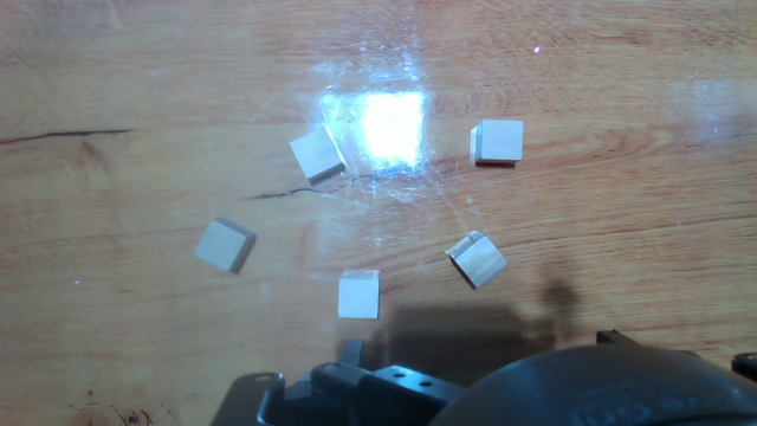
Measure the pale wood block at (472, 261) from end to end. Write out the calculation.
Actual size ≈ 3.1 cm
Edges: (461, 270), (494, 245)
Apparent size = √((494 - 461)² + (270 - 245)²) = 41 px
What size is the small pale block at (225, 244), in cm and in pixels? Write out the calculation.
Actual size ≈ 3.5 cm
Edges: (204, 234), (246, 255)
Apparent size = √((246 - 204)² + (255 - 234)²) = 47 px
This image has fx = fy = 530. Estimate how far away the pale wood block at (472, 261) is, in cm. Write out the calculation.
Distance = focal length × actual size / apparent size = 530 × 3.1 / 41 = 40.1 cm
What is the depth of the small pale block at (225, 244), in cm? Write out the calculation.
Distance = focal length × actual size / apparent size = 530 × 3.5 / 47 = 39.5 cm
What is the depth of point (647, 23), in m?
0.42
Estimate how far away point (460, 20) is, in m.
0.42
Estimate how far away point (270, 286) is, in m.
0.43
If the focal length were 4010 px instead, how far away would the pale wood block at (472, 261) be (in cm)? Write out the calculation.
Distance = focal length × actual size / apparent size = 4010 × 3.1 / 41 = 303.2 cm
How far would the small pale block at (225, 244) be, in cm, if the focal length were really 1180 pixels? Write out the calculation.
Distance = focal length × actual size / apparent size = 1180 × 3.5 / 47 = 87.9 cm
